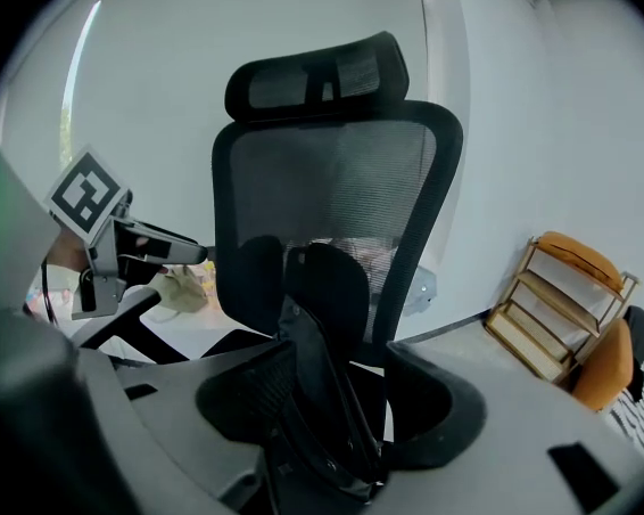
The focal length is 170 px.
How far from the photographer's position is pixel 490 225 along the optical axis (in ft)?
2.029

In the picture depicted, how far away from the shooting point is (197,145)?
1.610ft

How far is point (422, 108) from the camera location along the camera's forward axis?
0.204 m

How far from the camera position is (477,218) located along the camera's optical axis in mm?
585

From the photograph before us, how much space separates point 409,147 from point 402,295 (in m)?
0.259

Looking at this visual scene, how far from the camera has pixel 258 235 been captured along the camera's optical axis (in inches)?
14.94

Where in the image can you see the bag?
(319, 361)

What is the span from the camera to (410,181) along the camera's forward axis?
25.8 cm

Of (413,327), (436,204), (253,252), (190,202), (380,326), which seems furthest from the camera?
(413,327)

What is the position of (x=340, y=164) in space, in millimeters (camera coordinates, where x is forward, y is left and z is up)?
(300, -33, 175)

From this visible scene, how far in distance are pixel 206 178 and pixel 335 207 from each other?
544 millimetres

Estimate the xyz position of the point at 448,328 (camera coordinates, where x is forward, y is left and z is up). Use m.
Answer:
(0.953, -0.861, -0.494)

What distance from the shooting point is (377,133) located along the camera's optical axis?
258 mm

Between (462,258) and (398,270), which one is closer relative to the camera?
(398,270)

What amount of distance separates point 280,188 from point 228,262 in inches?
8.90

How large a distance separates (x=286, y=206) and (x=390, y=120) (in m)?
0.261

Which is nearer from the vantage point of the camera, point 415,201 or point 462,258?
point 415,201

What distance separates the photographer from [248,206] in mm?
382
